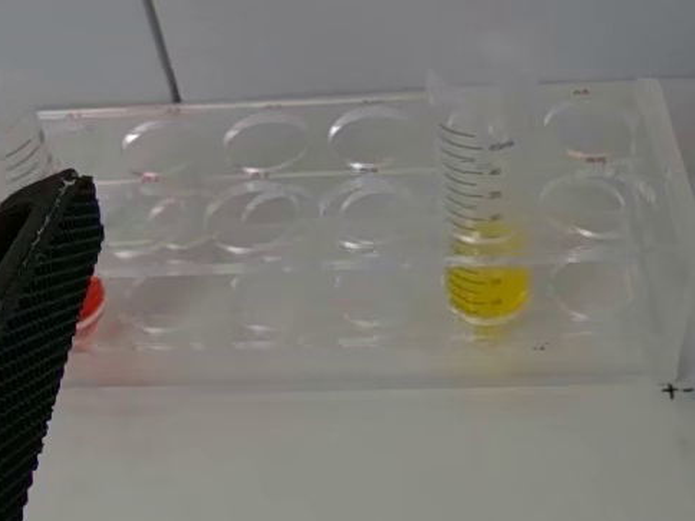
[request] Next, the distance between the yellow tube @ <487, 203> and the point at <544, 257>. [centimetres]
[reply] 3.1
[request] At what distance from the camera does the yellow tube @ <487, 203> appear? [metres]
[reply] 0.269
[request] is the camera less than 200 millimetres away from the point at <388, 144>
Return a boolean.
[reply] False
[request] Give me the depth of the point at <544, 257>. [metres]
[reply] 0.286
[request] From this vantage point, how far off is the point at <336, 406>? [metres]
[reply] 0.329
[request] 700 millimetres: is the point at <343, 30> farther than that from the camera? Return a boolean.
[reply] False
